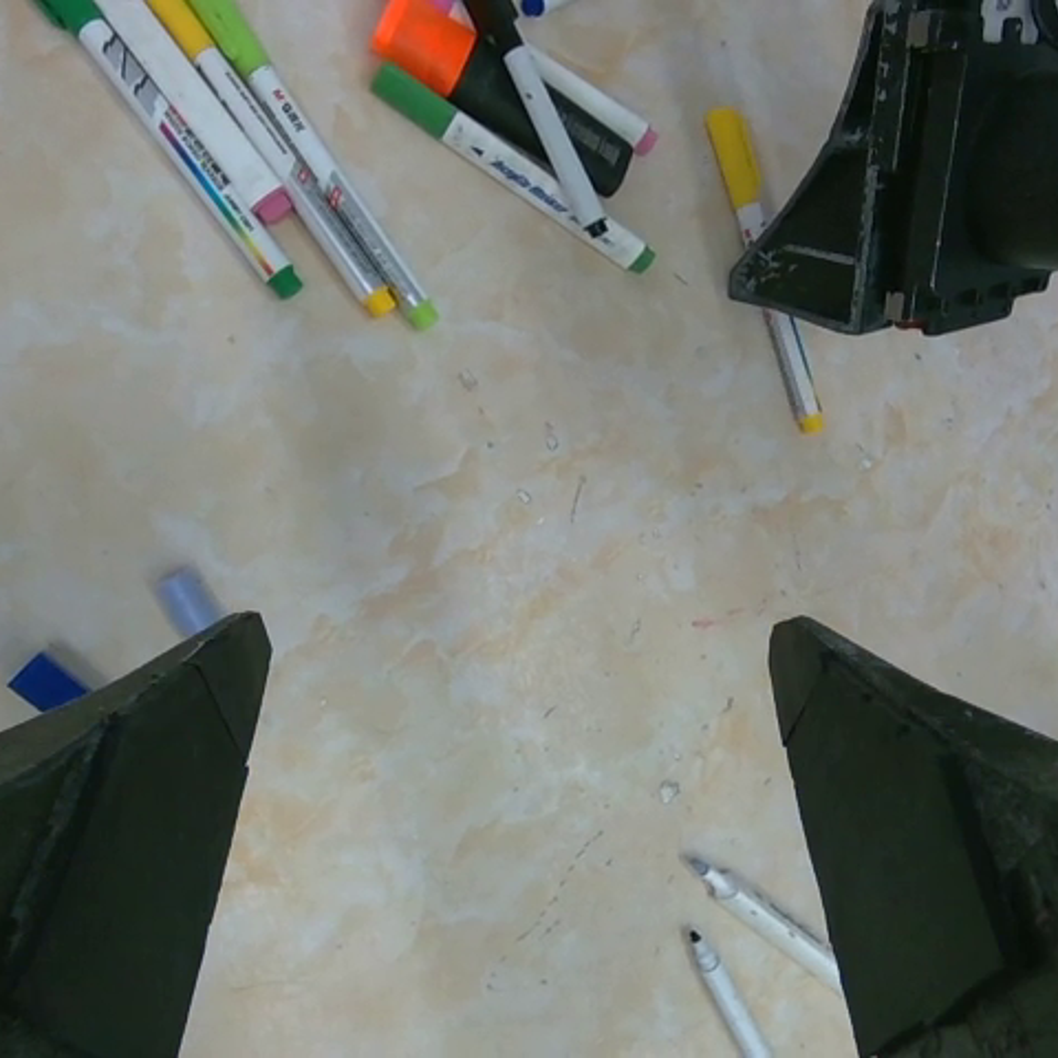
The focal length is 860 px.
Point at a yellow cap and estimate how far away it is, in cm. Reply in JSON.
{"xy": [728, 131], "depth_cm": 35.9}
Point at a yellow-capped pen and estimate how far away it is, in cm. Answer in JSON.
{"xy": [252, 109], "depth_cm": 28.2}
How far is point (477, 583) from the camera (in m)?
0.313
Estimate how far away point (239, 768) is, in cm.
13.6
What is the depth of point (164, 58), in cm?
27.1
